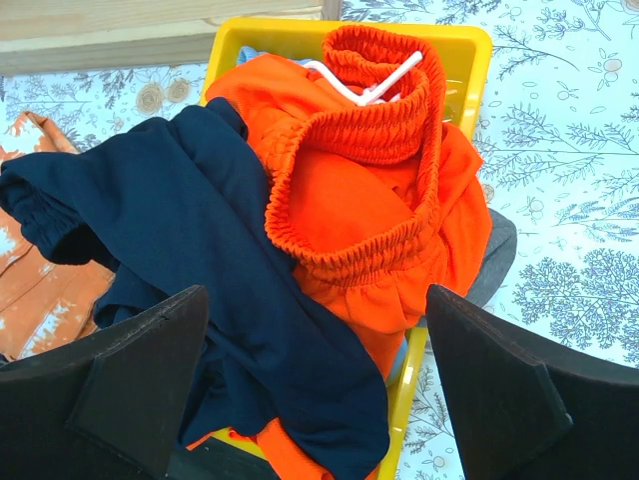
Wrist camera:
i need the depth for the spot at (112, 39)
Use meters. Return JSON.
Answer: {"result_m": 0.424}
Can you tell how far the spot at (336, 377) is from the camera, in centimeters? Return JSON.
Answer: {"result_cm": 25.5}
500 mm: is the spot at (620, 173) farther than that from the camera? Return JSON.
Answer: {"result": false}
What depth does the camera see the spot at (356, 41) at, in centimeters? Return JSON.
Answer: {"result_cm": 31.8}
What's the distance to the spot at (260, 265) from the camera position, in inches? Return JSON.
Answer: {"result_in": 8.9}
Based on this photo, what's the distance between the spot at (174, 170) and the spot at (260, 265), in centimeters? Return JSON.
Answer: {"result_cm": 7.6}
